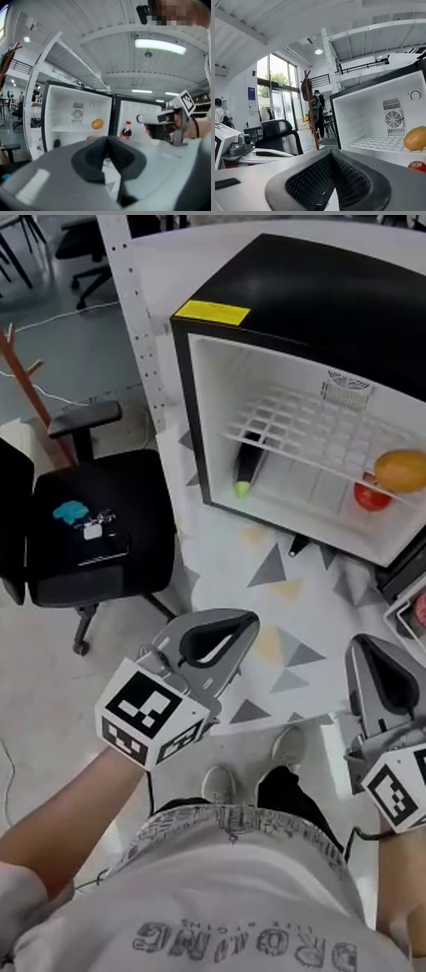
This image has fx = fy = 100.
Of the spot at pixel (294,100) and the yellow-orange fruit at (417,138), the one sitting further away is the spot at pixel (294,100).
Going straight from the spot at pixel (294,100) to the yellow-orange fruit at (417,138) covers 613.4 cm.
Of the spot at pixel (256,133) and the spot at pixel (253,155), the more distant from the viewpoint is the spot at pixel (256,133).
Measured from the camera, the farther of the spot at pixel (362,151) and the spot at pixel (318,83) is the spot at pixel (318,83).
The distance between the lens and the spot at pixel (334,95) is 46.8 cm.
